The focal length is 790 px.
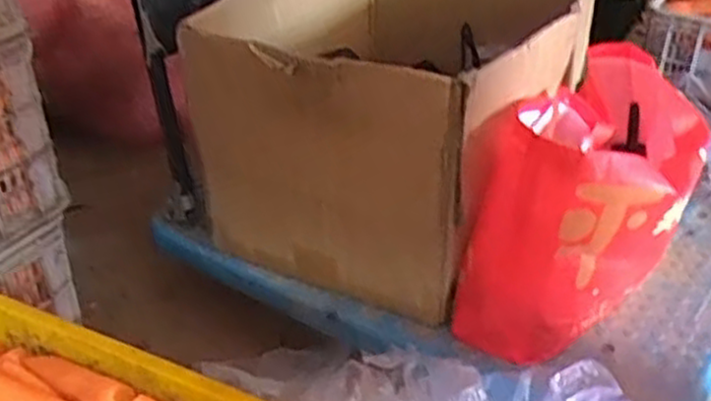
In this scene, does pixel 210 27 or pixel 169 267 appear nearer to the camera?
pixel 210 27

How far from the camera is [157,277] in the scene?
143.5 cm

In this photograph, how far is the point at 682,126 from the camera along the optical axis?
1.00 meters

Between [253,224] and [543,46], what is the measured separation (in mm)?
526

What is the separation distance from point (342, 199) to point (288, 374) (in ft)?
1.19

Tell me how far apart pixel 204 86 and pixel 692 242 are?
752 millimetres

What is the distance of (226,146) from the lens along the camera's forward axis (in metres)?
1.16

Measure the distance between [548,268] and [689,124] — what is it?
27.8 centimetres

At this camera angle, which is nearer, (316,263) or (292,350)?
(316,263)

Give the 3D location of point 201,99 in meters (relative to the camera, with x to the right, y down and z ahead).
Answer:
(-0.211, -0.139, 1.078)

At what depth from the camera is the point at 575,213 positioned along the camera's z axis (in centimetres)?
86.7

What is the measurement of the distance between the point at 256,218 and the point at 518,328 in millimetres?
478

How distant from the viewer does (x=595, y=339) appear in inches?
39.82

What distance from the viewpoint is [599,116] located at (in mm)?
1123

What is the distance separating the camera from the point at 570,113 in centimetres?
109.8

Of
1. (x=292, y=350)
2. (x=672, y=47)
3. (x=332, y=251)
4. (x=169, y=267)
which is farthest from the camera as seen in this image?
(x=672, y=47)

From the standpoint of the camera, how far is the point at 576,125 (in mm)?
1109

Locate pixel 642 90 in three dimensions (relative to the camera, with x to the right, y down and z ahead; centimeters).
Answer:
(41.0, -15.7, 113.4)

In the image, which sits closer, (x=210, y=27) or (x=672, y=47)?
(x=210, y=27)

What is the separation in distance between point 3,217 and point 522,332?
71.3 cm

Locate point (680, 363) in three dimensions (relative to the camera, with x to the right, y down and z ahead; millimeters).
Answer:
(393, 196, 962)

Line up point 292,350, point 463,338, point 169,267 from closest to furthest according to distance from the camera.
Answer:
1. point 463,338
2. point 292,350
3. point 169,267

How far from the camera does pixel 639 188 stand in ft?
2.82
